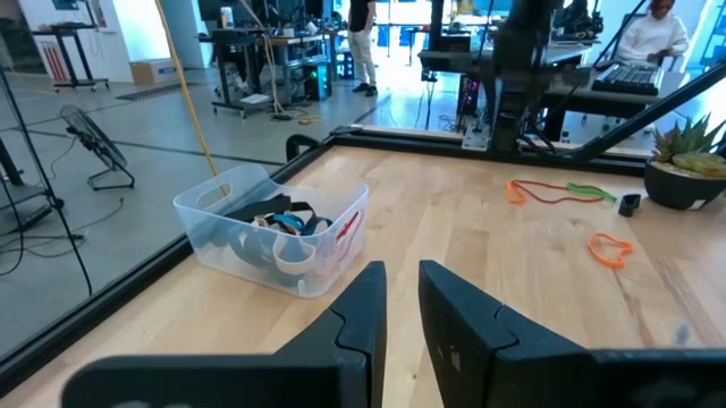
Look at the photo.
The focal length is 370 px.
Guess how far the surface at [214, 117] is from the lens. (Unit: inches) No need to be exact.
171 inches.
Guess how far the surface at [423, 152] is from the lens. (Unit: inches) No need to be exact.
31 inches.
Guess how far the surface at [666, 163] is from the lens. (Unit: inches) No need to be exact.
22 inches.
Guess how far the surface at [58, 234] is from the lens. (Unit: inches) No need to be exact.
81 inches.
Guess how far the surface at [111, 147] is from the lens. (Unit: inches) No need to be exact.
101 inches.
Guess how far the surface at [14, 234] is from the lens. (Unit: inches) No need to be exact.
81 inches.
